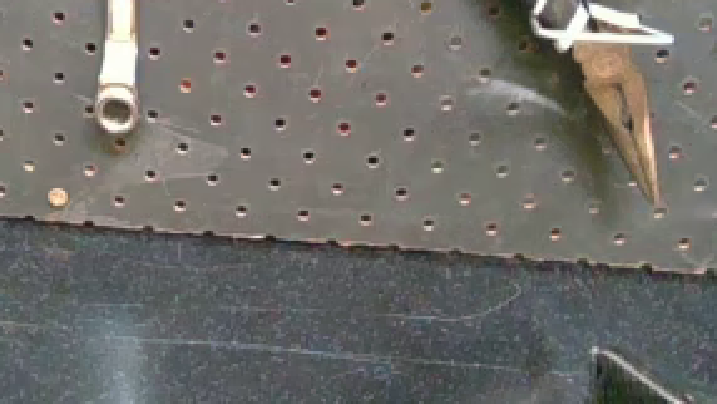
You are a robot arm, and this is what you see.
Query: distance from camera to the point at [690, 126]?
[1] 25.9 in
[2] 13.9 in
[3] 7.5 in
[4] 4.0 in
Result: 2
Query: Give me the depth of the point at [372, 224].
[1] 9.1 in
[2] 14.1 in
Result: 2
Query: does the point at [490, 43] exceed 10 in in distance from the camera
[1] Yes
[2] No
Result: 1
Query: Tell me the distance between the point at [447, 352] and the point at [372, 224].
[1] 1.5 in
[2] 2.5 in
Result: 2
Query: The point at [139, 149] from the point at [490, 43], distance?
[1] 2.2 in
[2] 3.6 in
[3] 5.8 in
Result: 3
